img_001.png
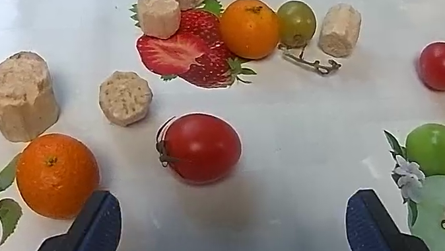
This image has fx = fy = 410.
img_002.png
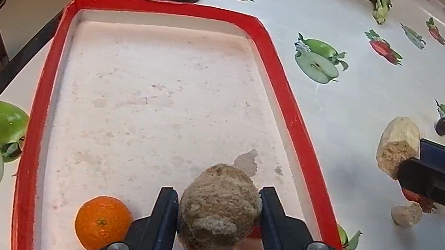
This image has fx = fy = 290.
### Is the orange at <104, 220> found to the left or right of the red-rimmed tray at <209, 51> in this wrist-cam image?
left

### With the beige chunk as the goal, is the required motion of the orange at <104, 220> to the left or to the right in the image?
right

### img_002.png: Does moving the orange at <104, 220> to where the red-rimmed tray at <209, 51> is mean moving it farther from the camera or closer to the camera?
farther

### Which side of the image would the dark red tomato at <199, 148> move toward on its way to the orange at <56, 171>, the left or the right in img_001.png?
left

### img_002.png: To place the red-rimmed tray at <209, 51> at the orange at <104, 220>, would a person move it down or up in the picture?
down

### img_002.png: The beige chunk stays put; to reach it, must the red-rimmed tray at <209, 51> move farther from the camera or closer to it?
closer

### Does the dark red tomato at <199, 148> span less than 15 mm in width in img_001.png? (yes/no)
no

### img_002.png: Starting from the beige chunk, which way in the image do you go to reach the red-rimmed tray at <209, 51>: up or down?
up

